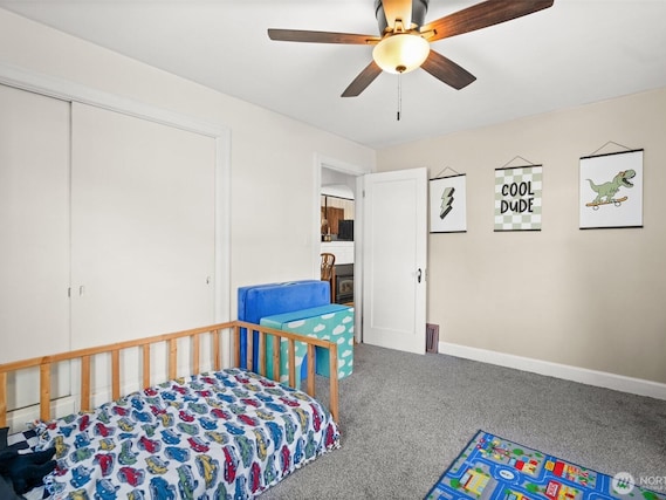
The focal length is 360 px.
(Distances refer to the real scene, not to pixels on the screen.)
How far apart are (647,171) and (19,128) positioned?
164 inches

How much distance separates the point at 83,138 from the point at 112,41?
0.60 metres

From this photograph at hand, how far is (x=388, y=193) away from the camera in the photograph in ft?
13.3

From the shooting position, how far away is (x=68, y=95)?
2112 millimetres

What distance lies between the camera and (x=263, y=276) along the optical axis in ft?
10.4

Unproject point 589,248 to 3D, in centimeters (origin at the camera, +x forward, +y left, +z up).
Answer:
(293, -215, 1)

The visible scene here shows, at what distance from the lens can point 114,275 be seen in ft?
7.57

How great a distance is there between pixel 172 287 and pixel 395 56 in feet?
6.78

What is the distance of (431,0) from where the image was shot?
172cm

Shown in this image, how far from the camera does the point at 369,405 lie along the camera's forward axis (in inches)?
102

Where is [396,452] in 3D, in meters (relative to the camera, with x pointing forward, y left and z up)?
(2.00, -0.36, -1.14)

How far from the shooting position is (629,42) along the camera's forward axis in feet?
6.63

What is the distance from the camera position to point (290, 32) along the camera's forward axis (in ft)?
5.38

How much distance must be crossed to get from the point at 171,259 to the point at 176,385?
33.6 inches

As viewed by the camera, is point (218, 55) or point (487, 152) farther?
point (487, 152)

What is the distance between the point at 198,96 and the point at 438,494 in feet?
9.60

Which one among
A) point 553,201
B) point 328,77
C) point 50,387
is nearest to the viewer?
point 50,387

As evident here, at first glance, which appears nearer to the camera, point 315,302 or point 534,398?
point 534,398

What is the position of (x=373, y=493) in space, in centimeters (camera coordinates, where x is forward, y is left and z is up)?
(168, -20, -115)

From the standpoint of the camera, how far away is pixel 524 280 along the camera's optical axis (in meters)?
3.28

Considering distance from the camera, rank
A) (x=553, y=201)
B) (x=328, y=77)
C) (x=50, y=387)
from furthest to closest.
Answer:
(x=553, y=201) → (x=328, y=77) → (x=50, y=387)

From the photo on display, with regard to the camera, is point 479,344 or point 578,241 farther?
point 479,344

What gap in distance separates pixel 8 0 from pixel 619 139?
403 centimetres
